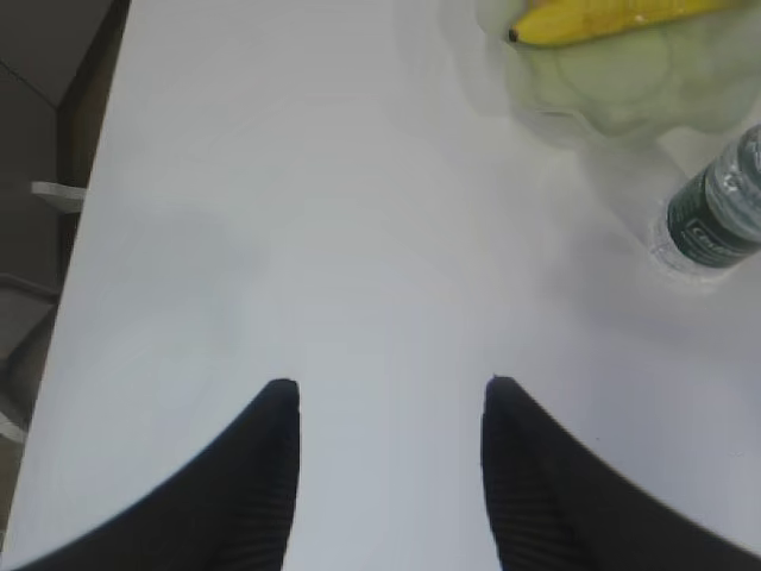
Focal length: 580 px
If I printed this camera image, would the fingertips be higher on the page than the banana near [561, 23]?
No.
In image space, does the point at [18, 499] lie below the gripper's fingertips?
Yes.
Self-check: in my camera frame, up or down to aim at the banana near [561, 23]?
Direction: up.
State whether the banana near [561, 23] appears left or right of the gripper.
Right.
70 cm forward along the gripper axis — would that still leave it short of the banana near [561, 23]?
No
